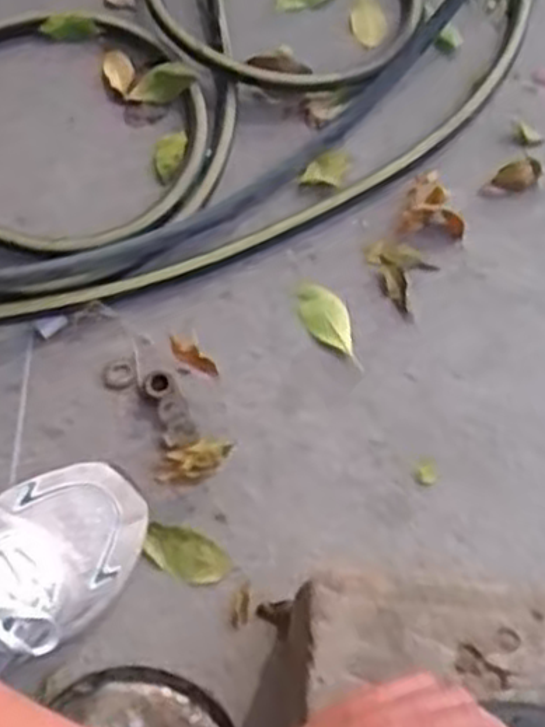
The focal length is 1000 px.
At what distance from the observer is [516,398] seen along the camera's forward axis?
29.63 inches

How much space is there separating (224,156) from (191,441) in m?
0.244

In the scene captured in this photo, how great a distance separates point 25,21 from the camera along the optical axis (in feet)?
2.777

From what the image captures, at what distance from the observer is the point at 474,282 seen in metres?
0.789

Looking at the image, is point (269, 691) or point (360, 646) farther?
point (269, 691)

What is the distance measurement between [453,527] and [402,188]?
27.2cm

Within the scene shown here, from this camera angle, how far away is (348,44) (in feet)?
2.846

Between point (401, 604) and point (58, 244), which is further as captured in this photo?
point (58, 244)

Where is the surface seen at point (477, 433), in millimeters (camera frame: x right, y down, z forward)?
(147, 50, 741)

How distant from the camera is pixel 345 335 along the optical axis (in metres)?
0.755

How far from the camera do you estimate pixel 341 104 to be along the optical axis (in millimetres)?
836

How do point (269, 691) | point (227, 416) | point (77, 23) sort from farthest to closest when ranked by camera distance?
point (77, 23) → point (227, 416) → point (269, 691)

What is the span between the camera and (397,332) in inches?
30.25

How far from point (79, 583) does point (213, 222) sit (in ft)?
0.989

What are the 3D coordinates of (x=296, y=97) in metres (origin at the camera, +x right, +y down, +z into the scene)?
(0.020, -0.226, 0.839)

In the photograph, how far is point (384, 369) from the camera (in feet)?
2.476

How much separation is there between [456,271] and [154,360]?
9.67 inches

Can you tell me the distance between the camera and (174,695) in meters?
0.642

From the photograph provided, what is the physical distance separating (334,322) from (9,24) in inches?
15.51

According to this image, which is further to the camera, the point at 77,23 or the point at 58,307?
the point at 77,23

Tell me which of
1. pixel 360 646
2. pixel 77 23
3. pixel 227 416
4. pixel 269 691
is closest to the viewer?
pixel 360 646

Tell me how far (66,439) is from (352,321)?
9.08 inches

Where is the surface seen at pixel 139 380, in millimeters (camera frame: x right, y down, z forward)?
(-98, 12, 733)
